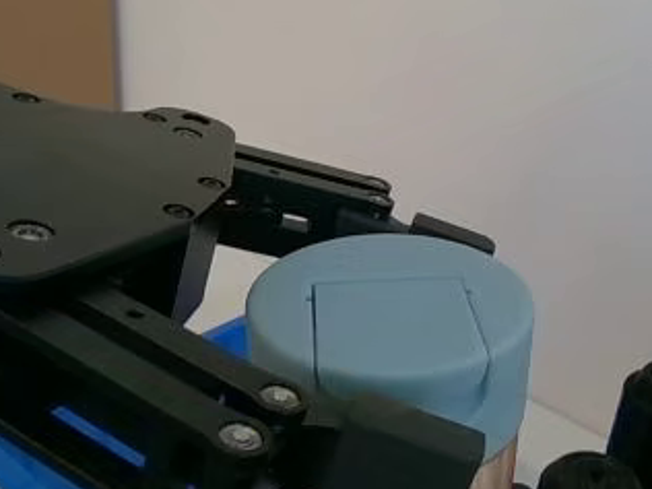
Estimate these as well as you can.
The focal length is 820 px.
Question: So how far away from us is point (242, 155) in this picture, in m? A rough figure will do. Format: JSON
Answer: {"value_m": 0.18}

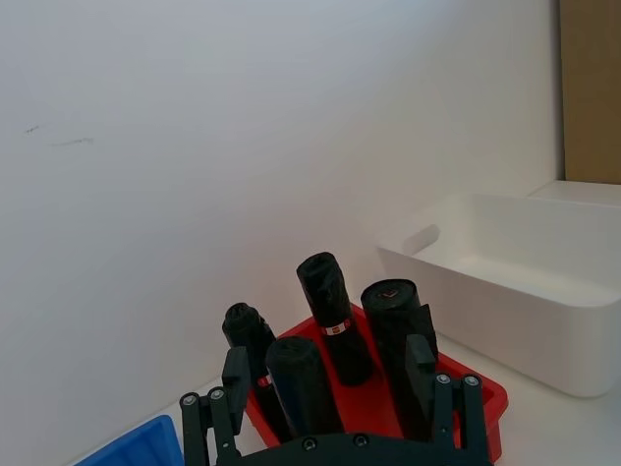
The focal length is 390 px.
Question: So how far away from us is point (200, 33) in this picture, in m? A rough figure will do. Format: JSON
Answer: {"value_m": 0.45}

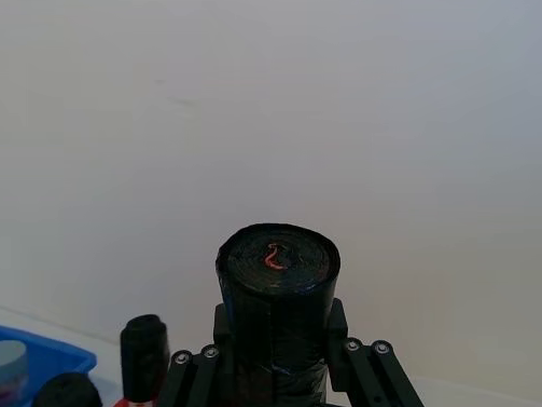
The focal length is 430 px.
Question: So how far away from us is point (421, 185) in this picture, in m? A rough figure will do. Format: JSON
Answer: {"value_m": 0.41}

